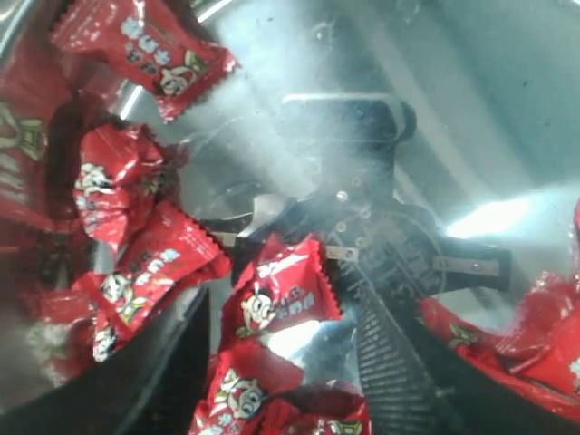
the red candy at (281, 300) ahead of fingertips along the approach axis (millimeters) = 9
